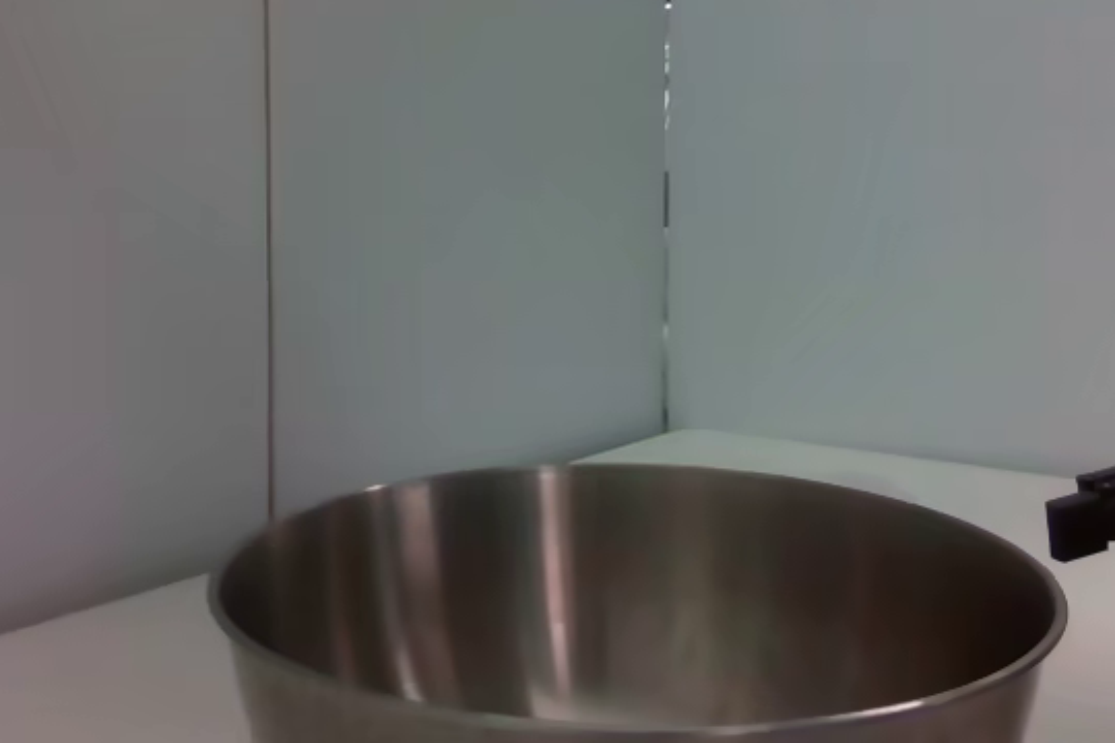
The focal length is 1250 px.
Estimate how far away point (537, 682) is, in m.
0.42
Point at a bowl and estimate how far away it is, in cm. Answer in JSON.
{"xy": [641, 609], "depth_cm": 42.7}
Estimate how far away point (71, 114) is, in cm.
57.3
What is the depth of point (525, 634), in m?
0.42
